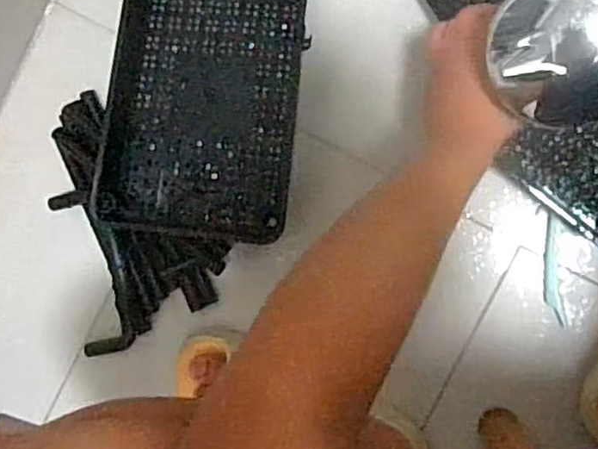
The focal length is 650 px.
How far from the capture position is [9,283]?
85.0 centimetres

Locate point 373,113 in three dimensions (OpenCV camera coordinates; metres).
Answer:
(0.088, -0.129, 0.738)

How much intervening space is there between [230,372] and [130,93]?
1.519 feet

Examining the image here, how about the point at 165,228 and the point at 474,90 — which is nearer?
the point at 474,90

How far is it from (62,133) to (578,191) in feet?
1.948

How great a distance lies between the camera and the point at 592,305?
69.3 centimetres

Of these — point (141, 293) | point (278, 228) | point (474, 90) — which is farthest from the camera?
point (141, 293)

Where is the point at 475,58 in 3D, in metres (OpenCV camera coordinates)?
(0.139, -0.130, 0.490)

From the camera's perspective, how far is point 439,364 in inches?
29.21

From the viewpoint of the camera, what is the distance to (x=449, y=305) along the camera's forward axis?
737 millimetres

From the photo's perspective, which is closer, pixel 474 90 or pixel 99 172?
pixel 474 90

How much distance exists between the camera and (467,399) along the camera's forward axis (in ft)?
2.414

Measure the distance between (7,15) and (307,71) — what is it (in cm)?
37.0

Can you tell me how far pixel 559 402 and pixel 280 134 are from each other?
1.389ft

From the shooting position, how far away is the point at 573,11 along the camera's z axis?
48.1 cm

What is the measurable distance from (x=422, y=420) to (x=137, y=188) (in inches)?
16.20

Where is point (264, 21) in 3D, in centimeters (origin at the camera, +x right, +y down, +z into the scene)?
(-3.9, -23.8, 74.3)

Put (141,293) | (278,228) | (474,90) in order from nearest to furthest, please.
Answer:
(474,90)
(278,228)
(141,293)

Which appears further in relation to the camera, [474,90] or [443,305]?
[443,305]

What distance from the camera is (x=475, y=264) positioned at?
0.726 m

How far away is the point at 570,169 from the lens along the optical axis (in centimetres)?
65.6

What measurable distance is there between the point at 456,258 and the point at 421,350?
0.367 feet

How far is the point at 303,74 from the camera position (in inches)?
28.93
